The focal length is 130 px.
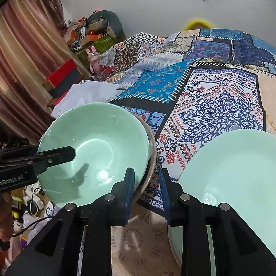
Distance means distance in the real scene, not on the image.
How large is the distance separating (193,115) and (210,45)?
0.53 metres

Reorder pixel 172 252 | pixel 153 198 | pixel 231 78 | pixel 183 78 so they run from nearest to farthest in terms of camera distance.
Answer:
pixel 172 252, pixel 153 198, pixel 231 78, pixel 183 78

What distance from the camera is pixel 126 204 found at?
2.86 inches

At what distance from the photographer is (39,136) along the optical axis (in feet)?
4.18

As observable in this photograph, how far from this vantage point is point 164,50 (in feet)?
1.60

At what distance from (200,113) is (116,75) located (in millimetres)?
603

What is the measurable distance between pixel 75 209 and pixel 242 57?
2.044 ft

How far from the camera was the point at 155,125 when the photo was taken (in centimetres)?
21.5

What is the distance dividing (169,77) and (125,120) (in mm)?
191

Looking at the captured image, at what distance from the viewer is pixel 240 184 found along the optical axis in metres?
0.11

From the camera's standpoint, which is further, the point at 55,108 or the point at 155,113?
the point at 55,108

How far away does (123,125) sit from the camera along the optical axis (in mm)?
163

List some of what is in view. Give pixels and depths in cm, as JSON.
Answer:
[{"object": "pale green plate", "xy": [244, 191], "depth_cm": 10.3}, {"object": "patchwork tablecloth", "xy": [213, 102], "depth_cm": 19.7}]

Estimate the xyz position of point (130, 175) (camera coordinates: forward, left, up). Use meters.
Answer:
(0.103, 0.007, -0.030)

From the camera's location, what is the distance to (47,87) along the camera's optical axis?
0.75 m

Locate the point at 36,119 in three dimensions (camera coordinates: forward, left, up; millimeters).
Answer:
(1179, 1181, 226)

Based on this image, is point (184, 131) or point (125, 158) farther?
point (184, 131)

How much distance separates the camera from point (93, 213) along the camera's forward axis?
0.203 feet
